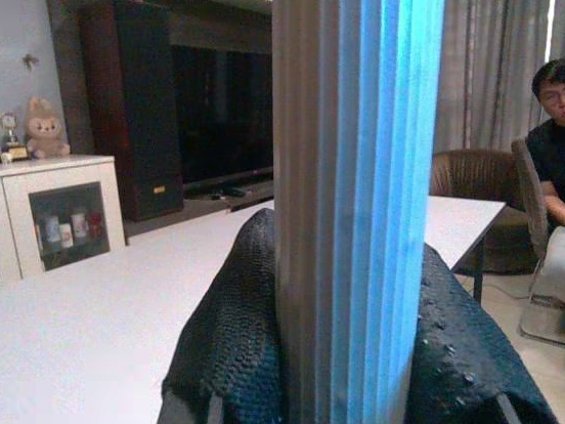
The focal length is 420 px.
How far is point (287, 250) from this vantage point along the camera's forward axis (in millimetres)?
60

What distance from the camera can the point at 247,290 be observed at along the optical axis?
6.6 centimetres

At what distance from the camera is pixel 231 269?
7.1cm

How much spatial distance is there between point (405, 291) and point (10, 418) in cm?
54.4

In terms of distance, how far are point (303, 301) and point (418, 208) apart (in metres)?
0.021

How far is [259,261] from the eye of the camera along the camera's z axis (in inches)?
2.79

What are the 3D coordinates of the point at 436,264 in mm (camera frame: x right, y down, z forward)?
(27, 9, 71)

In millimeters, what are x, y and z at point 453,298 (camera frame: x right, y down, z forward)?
(27, 14, 65)

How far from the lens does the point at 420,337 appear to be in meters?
0.062

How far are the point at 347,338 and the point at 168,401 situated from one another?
26 mm

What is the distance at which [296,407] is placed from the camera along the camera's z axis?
0.206 ft

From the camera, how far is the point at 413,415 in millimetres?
61

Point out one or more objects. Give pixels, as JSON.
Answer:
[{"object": "pole", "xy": [358, 192]}]

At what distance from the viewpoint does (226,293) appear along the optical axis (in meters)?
0.066
